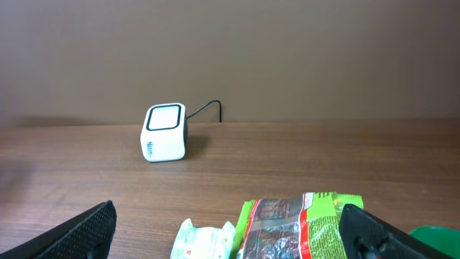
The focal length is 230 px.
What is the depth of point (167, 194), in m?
0.396
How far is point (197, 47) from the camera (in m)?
0.567
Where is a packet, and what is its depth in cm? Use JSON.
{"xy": [202, 243], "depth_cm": 26.4}
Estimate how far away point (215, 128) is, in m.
0.616
